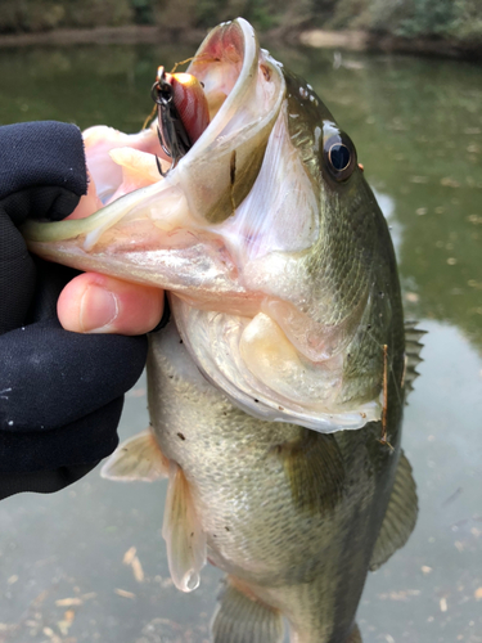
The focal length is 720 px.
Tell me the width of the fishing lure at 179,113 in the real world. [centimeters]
About 1.8 cm.
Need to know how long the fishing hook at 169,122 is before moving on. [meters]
Looks like 0.034 m.
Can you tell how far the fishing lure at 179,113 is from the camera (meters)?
It's 0.245 m away.
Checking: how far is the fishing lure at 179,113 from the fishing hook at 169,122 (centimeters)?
About 0.5 cm.
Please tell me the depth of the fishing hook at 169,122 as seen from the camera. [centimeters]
It's about 24.5 cm away.
